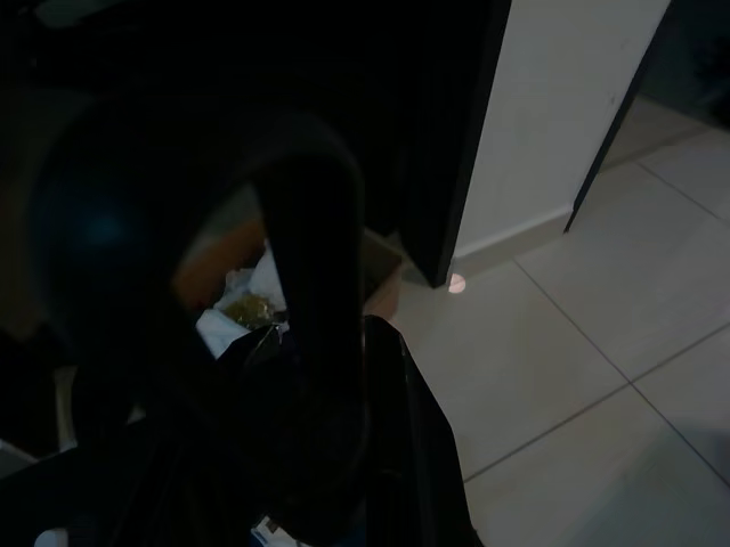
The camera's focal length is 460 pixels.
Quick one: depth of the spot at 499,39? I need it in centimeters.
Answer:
It's 60.4 cm away.
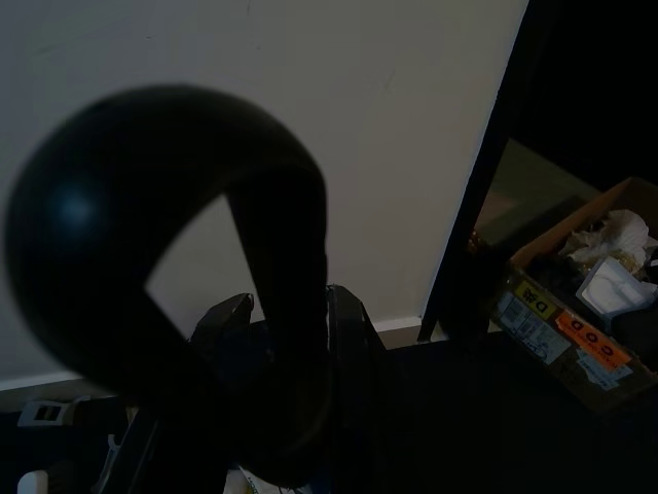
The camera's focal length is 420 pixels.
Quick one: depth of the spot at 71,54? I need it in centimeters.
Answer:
It's 34.0 cm away.
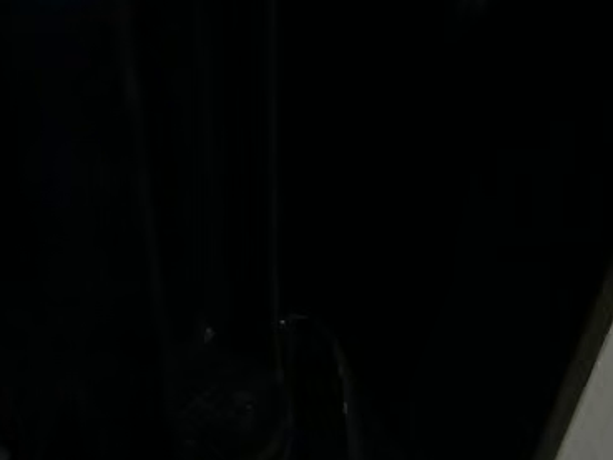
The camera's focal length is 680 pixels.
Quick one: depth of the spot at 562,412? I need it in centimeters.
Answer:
It's 48.7 cm away.
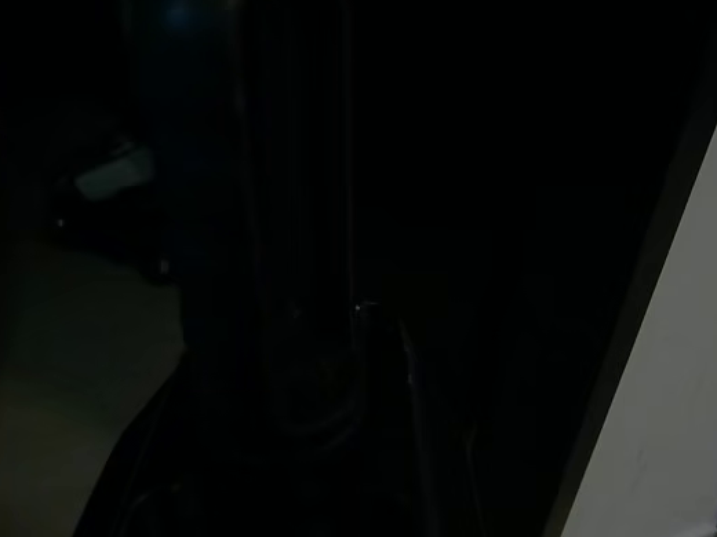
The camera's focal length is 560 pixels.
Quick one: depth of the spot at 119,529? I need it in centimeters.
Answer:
It's 6.4 cm away.
